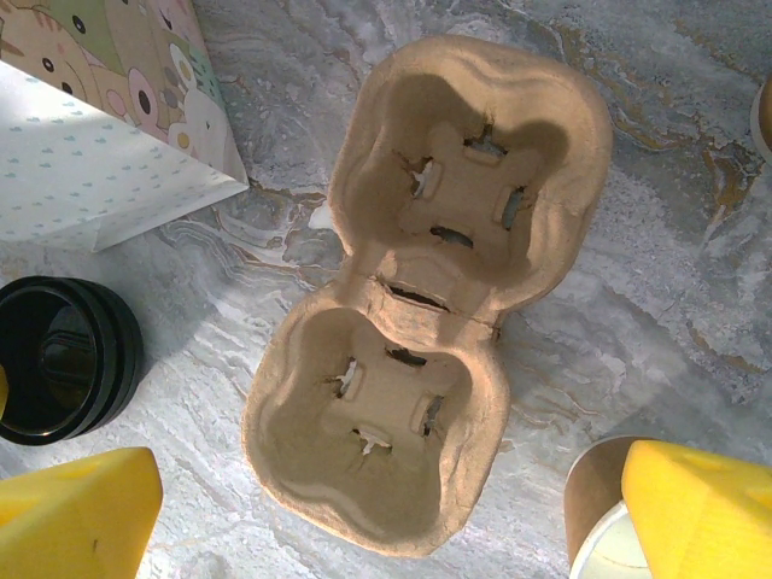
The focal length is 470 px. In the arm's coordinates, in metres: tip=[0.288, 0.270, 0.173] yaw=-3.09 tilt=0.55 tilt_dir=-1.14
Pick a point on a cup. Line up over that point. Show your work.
Cup: at (594, 502)
Going straight down, the gripper lands at: (453, 382)
Error right in the image ≈ 0.053 m
Error up in the image ≈ -0.037 m
Image right, in the arm's axes = (cos(yaw), sin(yaw)) = (cos(-3.09), sin(-3.09)) = (-0.999, -0.052)
Image up, in the arm's axes = (-sin(yaw), cos(yaw)) = (0.052, -0.999)
Move = error right · image right + error up · image up = 0.053 · (-0.999, -0.052) + (-0.037) · (0.052, -0.999) = (-0.055, 0.034) m
Target = tip + move = (0.288, 0.270) + (-0.055, 0.034) = (0.233, 0.304) m
Length of the move = √((-0.055)² + 0.034²) = 0.065 m
Lined up already (within 0.02 m)? 0.065 ≥ 0.02, so no
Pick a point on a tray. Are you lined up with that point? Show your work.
Tray: at (422, 302)
Going straight down, the gripper lands at: (453, 382)
Error right in the image ≈ -0.008 m
Error up in the image ≈ 0.036 m
Image right, in the arm's axes = (cos(yaw), sin(yaw)) = (cos(-3.09), sin(-3.09)) = (-0.999, -0.052)
Image up, in the arm's axes = (-sin(yaw), cos(yaw)) = (0.052, -0.999)
Move = error right · image right + error up · image up = -0.008 · (-0.999, -0.052) + 0.036 · (0.052, -0.999) = (0.010, -0.036) m
Target = tip + move = (0.288, 0.270) + (0.010, -0.036) = (0.298, 0.234) m
Length of the move = √(0.010² + (-0.036)²) = 0.037 m
Lined up (within 0.02 m)? 0.037 ≥ 0.02, so no
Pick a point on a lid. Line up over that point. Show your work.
Lid: at (60, 362)
Going straight down, the gripper lands at: (453, 382)
Error right in the image ≈ -0.228 m
Error up in the image ≈ 0.009 m
Image right, in the arm's axes = (cos(yaw), sin(yaw)) = (cos(-3.09), sin(-3.09)) = (-0.999, -0.052)
Image up, in the arm's axes = (-sin(yaw), cos(yaw)) = (0.052, -0.999)
Move = error right · image right + error up · image up = -0.228 · (-0.999, -0.052) + 0.009 · (0.052, -0.999) = (0.228, 0.003) m
Target = tip + move = (0.288, 0.270) + (0.228, 0.003) = (0.516, 0.273) m
Length of the move = √(0.228² + 0.003²) = 0.228 m
Lined up already (within 0.02 m)? 0.228 ≥ 0.02, so no
